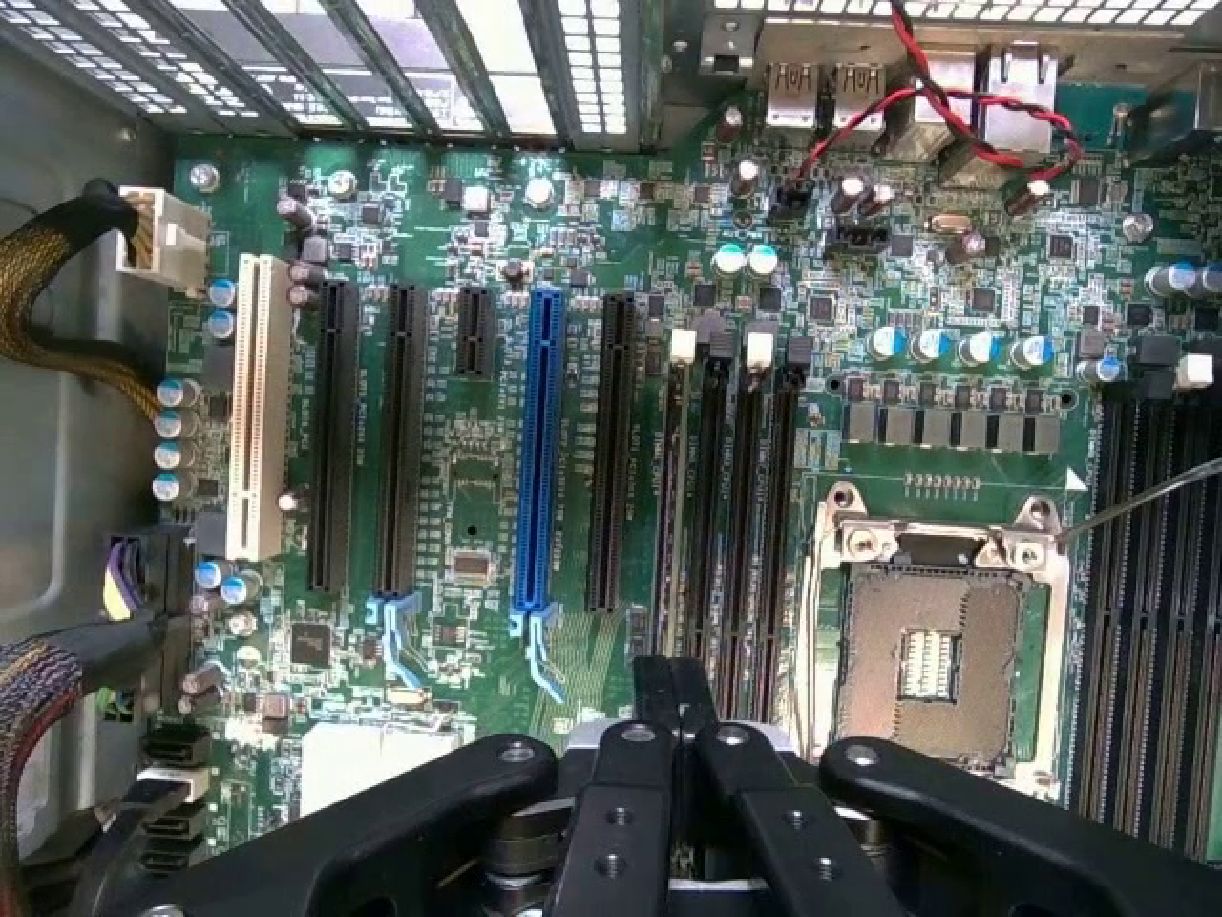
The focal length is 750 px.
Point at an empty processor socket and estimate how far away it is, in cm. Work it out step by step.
Pixel: (936, 652)
Opposite edges: (844, 654), (1013, 670)
Size in pixels = sqrt((1013 - 844)^2 + (670 - 654)^2) = 170 px
Actual size: about 4.9 cm
Distance from the camera = focal length * actual size / size in pixels = 750 * 4.9 / 170 = 21.6 cm
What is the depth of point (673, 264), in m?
0.218
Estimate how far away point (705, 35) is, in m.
0.187
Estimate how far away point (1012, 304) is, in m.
0.214
